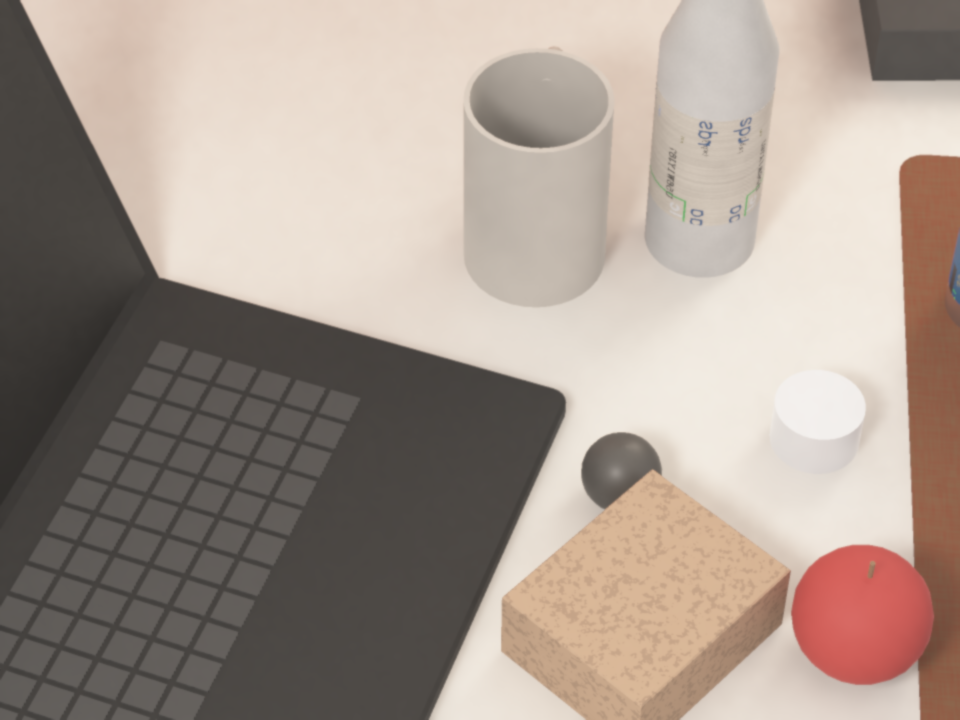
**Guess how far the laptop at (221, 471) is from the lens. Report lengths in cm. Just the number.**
123

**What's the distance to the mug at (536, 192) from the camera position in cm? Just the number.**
125

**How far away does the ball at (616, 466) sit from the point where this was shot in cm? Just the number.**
120

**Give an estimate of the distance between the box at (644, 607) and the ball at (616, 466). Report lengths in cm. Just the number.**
9

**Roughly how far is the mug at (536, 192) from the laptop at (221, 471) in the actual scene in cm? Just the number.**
21

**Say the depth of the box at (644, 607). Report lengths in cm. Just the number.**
114

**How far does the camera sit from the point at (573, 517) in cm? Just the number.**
123

